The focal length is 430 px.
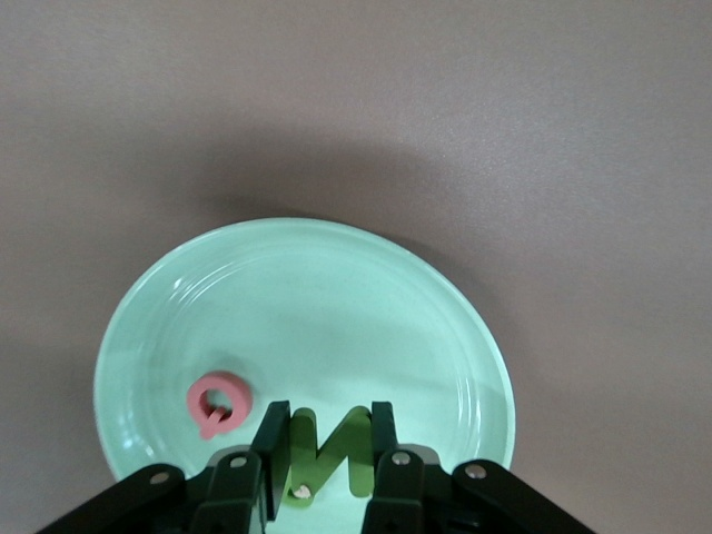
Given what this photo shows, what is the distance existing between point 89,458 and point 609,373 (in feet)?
0.926

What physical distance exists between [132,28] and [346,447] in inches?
7.79

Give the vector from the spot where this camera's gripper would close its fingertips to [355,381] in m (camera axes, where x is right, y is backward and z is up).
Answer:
(0.009, -0.052, 0.004)

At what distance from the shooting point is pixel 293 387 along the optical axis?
0.219 m

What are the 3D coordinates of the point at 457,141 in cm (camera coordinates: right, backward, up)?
(4.4, -18.9, 5.6)

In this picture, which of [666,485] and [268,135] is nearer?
[268,135]

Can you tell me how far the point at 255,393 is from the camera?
0.726 ft

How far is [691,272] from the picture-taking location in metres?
0.194

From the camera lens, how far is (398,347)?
209mm

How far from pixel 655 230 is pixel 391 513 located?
176 millimetres

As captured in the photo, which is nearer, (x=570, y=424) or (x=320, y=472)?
(x=320, y=472)

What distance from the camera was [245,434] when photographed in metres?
0.226

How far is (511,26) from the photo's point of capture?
177 millimetres

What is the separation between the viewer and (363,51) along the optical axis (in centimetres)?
18.4

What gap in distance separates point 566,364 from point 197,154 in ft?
0.665

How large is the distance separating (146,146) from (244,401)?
13.1 cm

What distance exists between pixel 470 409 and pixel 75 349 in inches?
8.18

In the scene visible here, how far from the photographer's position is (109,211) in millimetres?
209

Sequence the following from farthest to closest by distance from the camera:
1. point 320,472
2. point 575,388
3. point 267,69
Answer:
point 575,388
point 267,69
point 320,472

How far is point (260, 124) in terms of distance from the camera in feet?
0.637

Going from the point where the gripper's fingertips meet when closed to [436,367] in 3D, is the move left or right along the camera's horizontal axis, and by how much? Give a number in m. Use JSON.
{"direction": "right", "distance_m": 0.049}

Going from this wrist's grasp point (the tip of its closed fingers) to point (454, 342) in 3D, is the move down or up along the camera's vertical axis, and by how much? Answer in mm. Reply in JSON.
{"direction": "up", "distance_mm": 25}

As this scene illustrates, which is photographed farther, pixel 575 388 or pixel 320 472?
pixel 575 388

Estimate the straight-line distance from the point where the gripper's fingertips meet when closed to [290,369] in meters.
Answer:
0.059

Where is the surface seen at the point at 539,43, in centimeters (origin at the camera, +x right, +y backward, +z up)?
(7.5, -17.8, 9.4)

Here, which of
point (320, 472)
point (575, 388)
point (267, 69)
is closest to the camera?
point (320, 472)

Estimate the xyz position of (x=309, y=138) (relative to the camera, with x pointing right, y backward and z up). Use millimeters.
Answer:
(-22, -194, 59)
